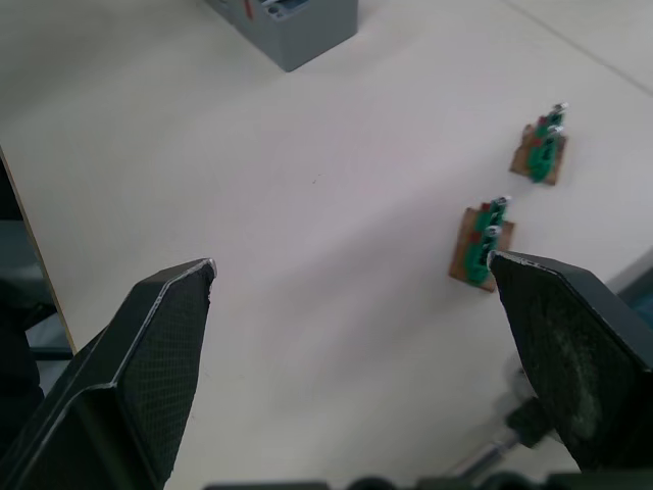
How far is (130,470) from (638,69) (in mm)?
345

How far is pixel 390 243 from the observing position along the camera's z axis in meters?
0.221

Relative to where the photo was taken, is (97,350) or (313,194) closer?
(97,350)

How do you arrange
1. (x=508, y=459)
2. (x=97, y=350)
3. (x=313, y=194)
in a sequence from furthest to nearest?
(x=313, y=194) > (x=508, y=459) > (x=97, y=350)

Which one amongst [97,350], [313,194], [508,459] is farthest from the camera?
[313,194]

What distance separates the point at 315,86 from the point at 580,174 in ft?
0.586

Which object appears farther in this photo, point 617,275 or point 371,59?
point 371,59

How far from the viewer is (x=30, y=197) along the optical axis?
10.27 inches

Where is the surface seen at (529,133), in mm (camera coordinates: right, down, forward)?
(126, -67, 246)

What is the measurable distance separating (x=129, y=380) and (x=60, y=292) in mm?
209

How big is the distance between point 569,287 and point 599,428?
0.024m

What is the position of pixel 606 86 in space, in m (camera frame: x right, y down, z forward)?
(0.184, -0.102, 0.257)

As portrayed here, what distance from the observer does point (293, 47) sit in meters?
0.279

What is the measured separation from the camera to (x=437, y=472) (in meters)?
0.166

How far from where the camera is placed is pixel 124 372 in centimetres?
6.0

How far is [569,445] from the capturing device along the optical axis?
0.071 m

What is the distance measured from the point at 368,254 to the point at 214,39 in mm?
223

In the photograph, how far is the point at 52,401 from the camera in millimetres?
56

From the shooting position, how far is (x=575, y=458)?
0.070m

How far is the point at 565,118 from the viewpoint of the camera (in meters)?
0.249

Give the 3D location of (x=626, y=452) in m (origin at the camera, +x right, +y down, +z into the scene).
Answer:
(0.047, 0.033, 0.061)

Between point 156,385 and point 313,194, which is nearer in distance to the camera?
point 156,385

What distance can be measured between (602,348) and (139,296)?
8.1 centimetres
